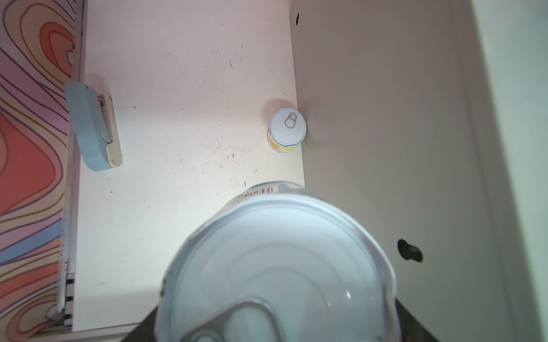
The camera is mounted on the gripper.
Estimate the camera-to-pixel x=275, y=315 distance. roughly 6 cm
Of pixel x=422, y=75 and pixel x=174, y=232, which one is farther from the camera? pixel x=174, y=232
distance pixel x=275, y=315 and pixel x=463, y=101 roughly 14 cm
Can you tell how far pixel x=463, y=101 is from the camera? roughly 10 cm
